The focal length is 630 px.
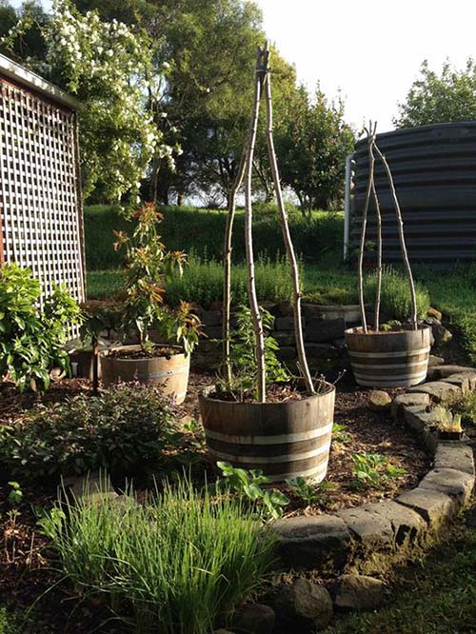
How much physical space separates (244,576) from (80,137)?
294 inches

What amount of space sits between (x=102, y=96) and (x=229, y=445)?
21.1 ft

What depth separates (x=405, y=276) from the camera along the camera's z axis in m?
7.80

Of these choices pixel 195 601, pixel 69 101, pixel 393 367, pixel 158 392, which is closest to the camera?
pixel 195 601

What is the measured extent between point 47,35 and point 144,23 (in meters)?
14.1

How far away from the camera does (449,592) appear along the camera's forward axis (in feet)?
7.54

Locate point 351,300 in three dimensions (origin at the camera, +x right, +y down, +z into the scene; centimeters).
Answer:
(118, -17, 650)

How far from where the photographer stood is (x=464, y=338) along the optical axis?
20.6 feet

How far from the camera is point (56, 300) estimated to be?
14.0ft

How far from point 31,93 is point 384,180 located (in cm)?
517

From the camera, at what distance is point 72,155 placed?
676 cm

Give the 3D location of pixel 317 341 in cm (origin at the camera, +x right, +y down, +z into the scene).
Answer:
(79, 24, 620)

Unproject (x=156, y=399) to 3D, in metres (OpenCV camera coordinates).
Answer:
(-0.45, 0.46, 3.48)

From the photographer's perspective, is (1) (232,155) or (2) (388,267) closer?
(2) (388,267)

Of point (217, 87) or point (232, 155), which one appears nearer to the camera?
point (217, 87)

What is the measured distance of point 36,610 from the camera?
2188 millimetres

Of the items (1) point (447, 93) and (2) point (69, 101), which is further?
(1) point (447, 93)

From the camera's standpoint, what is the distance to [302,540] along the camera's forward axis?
243 cm

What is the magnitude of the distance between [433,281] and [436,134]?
218 cm

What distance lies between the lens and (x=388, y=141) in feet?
30.1

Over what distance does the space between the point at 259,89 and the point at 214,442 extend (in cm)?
172

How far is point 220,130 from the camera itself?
2367 cm

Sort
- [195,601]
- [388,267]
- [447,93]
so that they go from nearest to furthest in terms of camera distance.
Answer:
[195,601] → [388,267] → [447,93]
